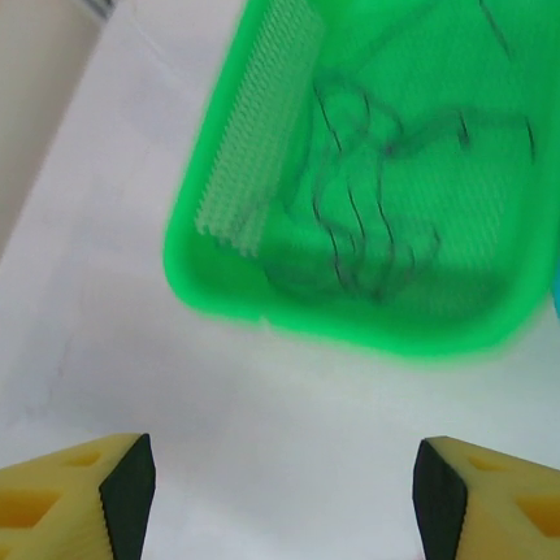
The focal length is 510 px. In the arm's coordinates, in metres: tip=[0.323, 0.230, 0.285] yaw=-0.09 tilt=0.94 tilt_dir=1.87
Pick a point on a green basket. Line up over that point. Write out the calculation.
Green basket: at (376, 186)
Where the gripper would land: (486, 474)
Offset right in the picture ≈ -0.054 m
Offset up in the picture ≈ 0.221 m
Picture right, in the arm's axes = (cos(yaw), sin(yaw)) = (cos(-0.09), sin(-0.09)) = (0.996, -0.090)
Picture up, in the arm's axes = (-sin(yaw), cos(yaw)) = (0.090, 0.996)
Move = offset right × picture right + offset up × picture up = -0.054 × (0.996, -0.090) + 0.221 × (0.090, 0.996) = (-0.034, 0.225) m
Goal = tip + move = (0.323, 0.230) + (-0.034, 0.225) = (0.289, 0.455) m
Distance to move = √((-0.034)² + 0.225²) = 0.228 m
Lined up to begin with (within 0.02 m)? 0.228 ≥ 0.02, so no
